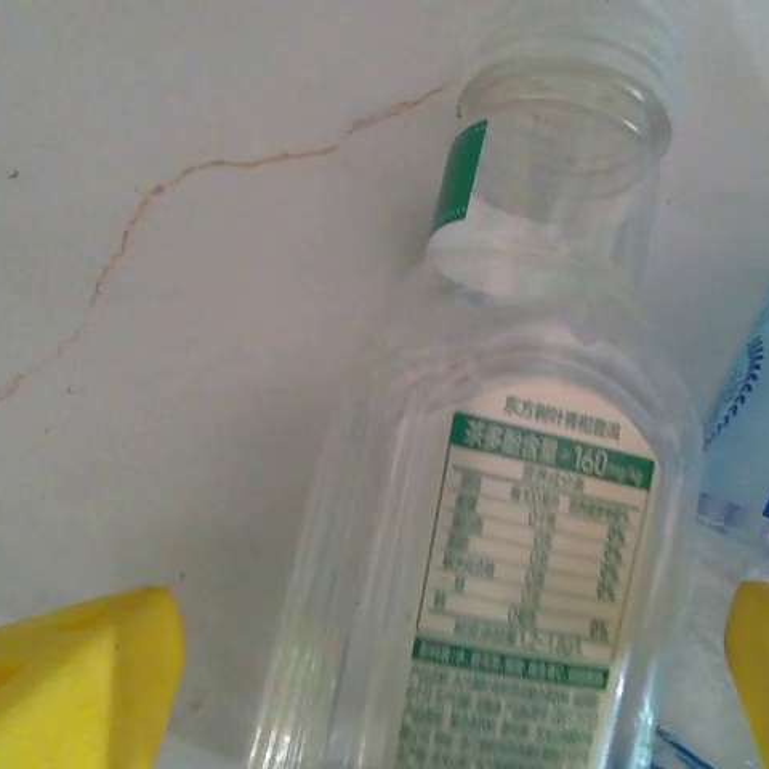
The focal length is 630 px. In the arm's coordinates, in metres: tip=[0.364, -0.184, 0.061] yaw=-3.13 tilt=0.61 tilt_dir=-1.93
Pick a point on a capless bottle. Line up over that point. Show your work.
Capless bottle: at (523, 529)
Going straight down, the gripper lands at: (453, 618)
Gap right in the image ≈ 0.005 m
Gap up in the image ≈ 0.014 m
Image right, in the arm's axes = (cos(yaw), sin(yaw)) = (cos(-3.13), sin(-3.13)) = (-1.000, -0.012)
Image up, in the arm's axes = (-sin(yaw), cos(yaw)) = (0.012, -1.000)
Move = gap right * image right + gap up * image up = 0.005 * (-1.000, -0.012) + 0.014 * (0.012, -1.000) = (-0.005, -0.014) m
Goal = tip + move = (0.364, -0.184) + (-0.005, -0.014) = (0.359, -0.198) m
Distance to move = sqrt((-0.005)^2 + (-0.014)^2) = 0.015 m
Lined up before the move (within 0.02 m)? 0.015 < 0.02, so yes
